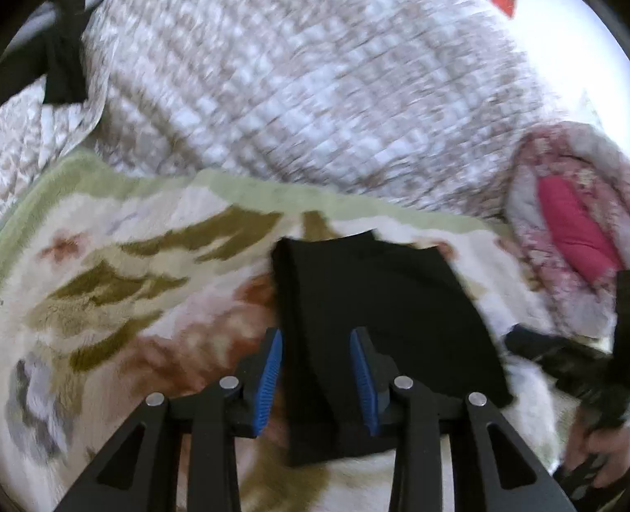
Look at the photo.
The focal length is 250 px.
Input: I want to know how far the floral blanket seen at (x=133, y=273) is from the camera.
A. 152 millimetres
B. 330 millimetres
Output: A
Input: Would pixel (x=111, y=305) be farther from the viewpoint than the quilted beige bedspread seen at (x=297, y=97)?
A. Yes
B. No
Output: B
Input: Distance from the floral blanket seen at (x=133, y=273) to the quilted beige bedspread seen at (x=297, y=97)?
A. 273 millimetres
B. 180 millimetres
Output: A
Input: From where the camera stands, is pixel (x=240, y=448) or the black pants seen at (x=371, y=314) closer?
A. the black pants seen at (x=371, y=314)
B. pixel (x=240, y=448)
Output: B
